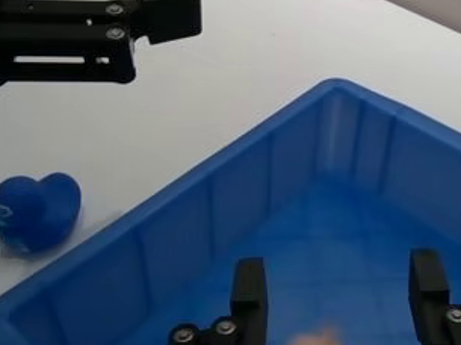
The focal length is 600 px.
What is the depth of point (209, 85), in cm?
49.1
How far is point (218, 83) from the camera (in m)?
0.494
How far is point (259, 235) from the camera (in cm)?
36.3
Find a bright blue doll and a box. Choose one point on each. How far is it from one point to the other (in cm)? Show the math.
Bright blue doll: pixel (37, 209), depth ~ 33.4 cm
Box: pixel (458, 139), depth ~ 34.7 cm
Offset in the image plane ~ 24.3 cm
Depth offset = 34.7 - 33.4 = 1.3 cm
Straight-line distance = sqrt(offset in the image plane**2 + depth offset**2) = sqrt(24.3**2 + 1.3**2) = 24.3 cm
